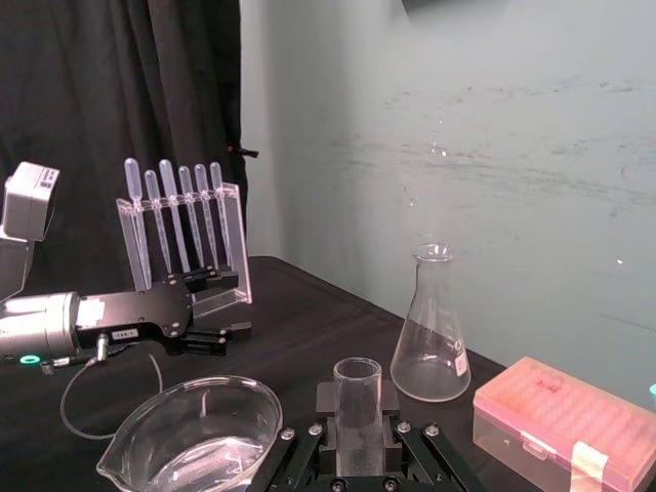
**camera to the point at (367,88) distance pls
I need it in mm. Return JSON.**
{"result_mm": 920}

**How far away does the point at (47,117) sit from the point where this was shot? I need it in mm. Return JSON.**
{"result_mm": 1024}

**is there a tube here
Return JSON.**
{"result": true}

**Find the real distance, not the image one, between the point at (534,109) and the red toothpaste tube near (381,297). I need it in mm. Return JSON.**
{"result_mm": null}

